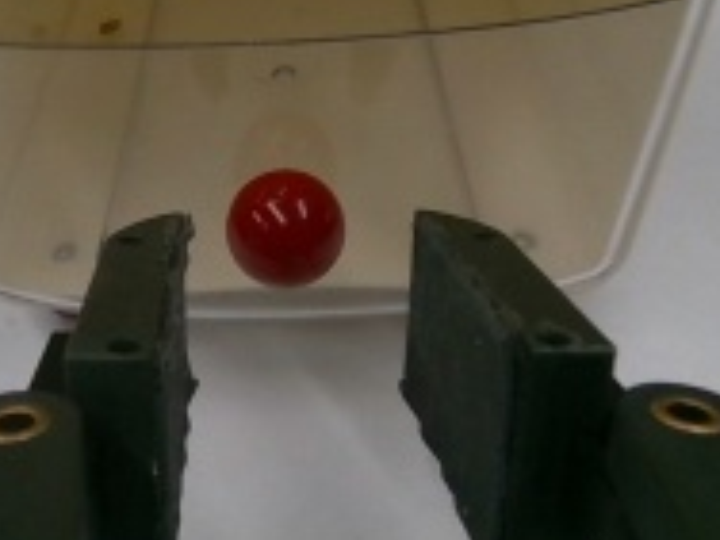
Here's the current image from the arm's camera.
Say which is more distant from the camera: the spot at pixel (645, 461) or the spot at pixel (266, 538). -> The spot at pixel (266, 538) lies farther out.
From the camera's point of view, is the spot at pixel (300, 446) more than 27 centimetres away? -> no
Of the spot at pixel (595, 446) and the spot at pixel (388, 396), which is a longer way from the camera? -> Probably the spot at pixel (388, 396).
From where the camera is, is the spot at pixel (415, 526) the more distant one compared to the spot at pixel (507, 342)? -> yes
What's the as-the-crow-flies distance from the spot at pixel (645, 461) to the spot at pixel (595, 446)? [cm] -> Approximately 0.9 centimetres.
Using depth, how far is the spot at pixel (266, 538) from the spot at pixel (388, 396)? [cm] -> Roughly 3.8 centimetres.
